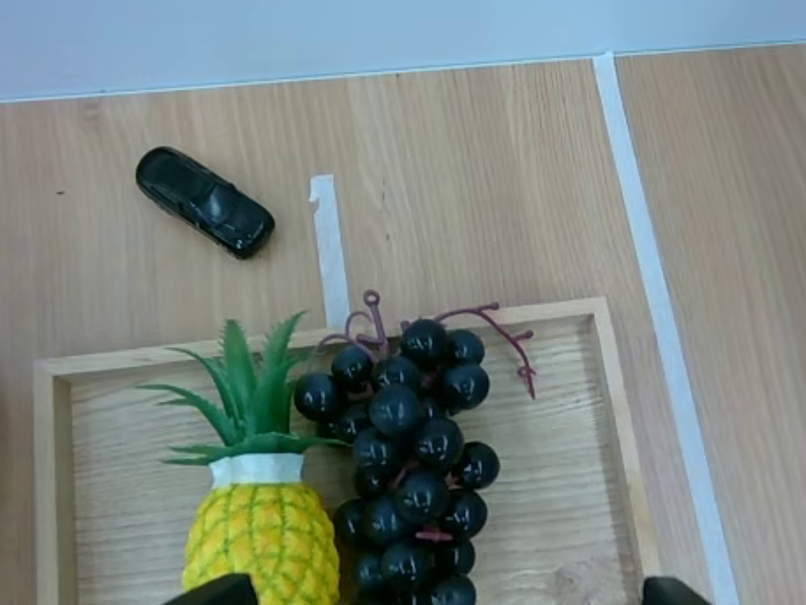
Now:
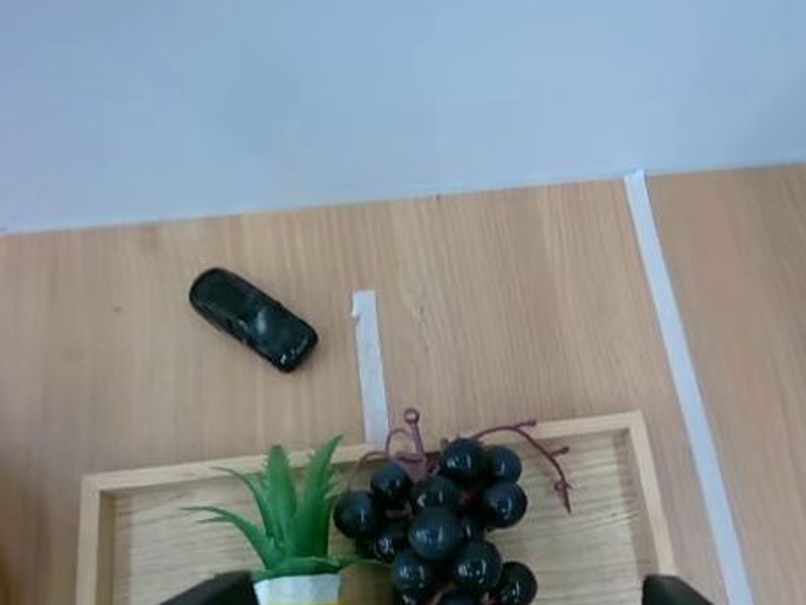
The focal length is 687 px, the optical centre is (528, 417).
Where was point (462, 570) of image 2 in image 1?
[424, 446]
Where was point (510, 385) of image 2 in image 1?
[474, 273]
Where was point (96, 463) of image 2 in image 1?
[47, 348]
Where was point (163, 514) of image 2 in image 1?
[120, 400]
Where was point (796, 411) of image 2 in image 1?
[761, 302]
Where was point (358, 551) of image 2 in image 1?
[320, 432]
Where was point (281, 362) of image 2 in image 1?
[237, 247]
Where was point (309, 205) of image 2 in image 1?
[261, 83]
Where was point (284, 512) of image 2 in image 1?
[244, 392]
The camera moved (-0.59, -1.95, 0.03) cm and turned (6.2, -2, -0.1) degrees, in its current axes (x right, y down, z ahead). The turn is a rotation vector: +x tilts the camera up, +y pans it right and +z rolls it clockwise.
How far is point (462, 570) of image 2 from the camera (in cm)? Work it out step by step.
Match in image 1: (424, 446)
Lens distortion: small
Without the rotation = (424, 446) rotated by (-6.2, 2, 0.1) degrees = (447, 521)
Disparity in y = 521 − 570 = -49 px
Pixels from centre = 521 − 417 = 104 px
Depth = (focal length × move down − pixels from centre × move ahead) ÷ disparity = (687 × (-1.95) − 104 × 0.03) ÷ (-49) = (-1339.65 − 3.12) ÷ (-49) = -1342.77 ÷ (-49) = 27.4 cm
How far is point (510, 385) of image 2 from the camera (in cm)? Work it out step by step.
Match in image 1: (474, 273)
Lens distortion: small
Without the rotation = (474, 273) rotated by (-6.2, 2, 0.1) degrees = (499, 349)
Disparity in y = 349 − 385 = -36 px
Pixels from centre = 349 − 417 = -68 px
Depth = (focal length × move down − pixels from centre × move ahead) ÷ disparity = (687 × (-1.95) − (-68) × 0.03) ÷ (-36) = (-1339.65 − (-2.04)) ÷ (-36) = -1337.61 ÷ (-36) = 37.2 cm
